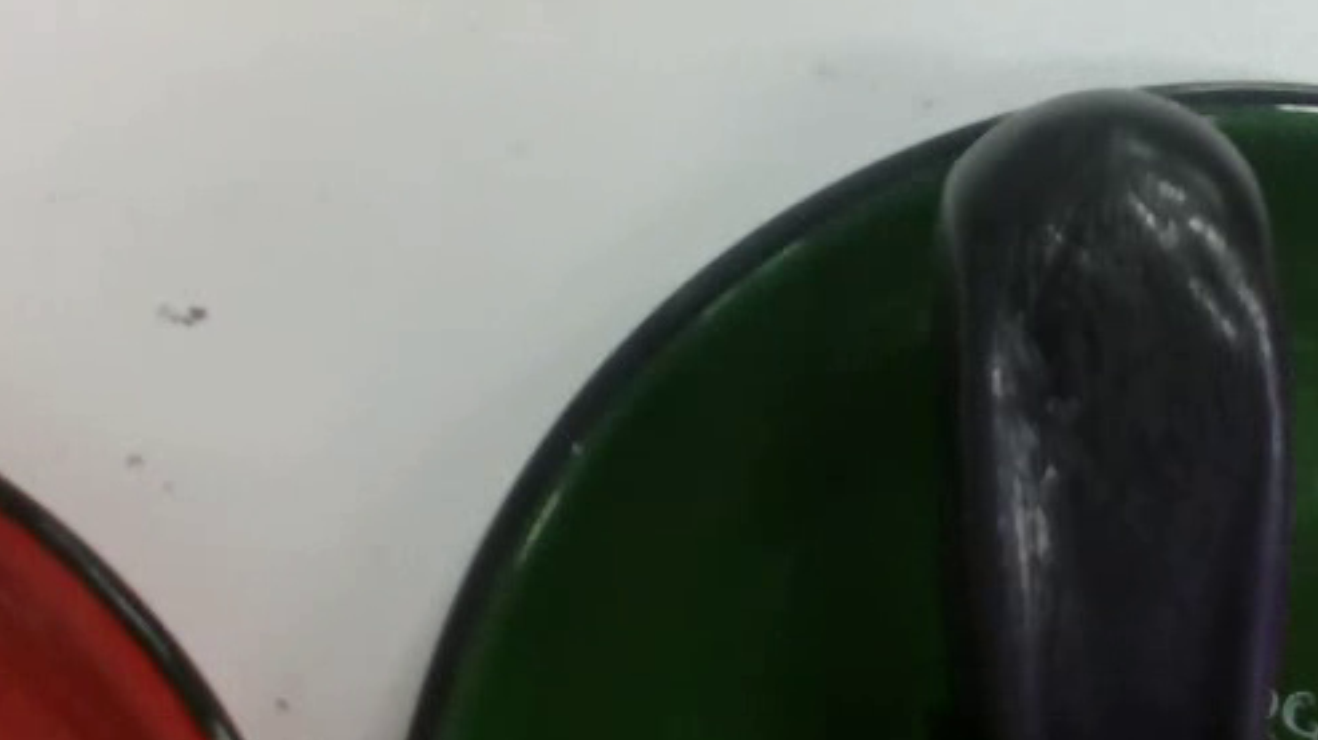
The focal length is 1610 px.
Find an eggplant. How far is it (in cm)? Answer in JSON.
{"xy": [1121, 530], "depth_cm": 15.4}
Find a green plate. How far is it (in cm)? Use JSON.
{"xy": [667, 663], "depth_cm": 23.8}
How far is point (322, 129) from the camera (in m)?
0.264
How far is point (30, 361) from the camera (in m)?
0.261
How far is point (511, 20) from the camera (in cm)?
26.6
